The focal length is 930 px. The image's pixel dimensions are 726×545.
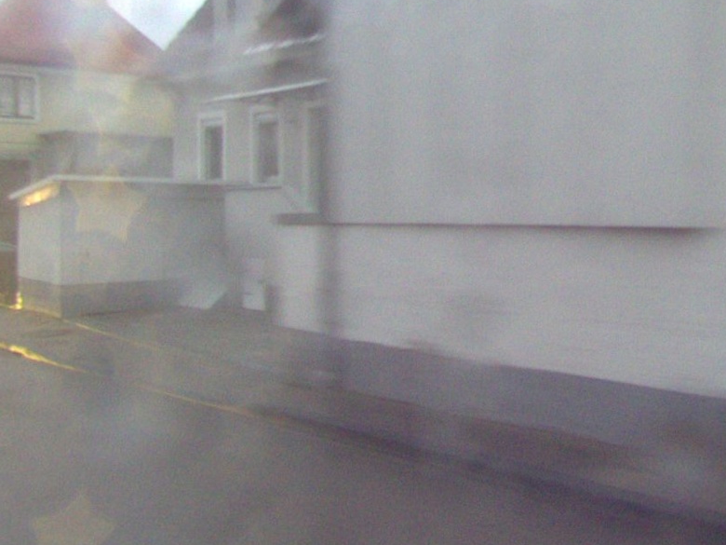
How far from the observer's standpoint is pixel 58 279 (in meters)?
17.4

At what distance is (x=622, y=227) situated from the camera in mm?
5899

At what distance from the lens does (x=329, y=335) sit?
8.75 meters

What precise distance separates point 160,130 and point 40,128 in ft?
14.3

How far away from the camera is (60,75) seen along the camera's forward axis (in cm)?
3643

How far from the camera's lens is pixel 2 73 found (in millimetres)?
35585

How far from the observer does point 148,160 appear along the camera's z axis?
38.7 metres

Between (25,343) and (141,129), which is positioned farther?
(141,129)

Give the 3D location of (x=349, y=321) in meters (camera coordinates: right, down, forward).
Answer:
(-0.09, 0.43, 8.66)

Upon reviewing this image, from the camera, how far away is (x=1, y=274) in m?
21.1

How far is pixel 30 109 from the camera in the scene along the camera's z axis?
120 feet

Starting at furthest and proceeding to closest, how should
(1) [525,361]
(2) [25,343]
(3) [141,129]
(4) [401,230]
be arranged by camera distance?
(3) [141,129]
(2) [25,343]
(4) [401,230]
(1) [525,361]

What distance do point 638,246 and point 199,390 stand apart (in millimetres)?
5989

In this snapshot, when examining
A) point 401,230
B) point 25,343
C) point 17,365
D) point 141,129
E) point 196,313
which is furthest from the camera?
point 141,129

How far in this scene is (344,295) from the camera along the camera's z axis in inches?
341

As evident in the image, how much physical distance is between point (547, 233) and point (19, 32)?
113 ft

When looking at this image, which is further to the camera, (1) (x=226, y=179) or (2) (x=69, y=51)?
(2) (x=69, y=51)

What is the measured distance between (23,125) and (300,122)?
71.9 feet

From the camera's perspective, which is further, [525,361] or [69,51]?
[69,51]

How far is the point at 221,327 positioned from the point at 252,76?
5014mm

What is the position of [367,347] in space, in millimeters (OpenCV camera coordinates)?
(65, 639, 8410)

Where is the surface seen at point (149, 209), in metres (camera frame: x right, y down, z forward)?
(-3.86, -1.17, 18.29)

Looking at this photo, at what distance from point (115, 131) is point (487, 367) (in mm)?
33159
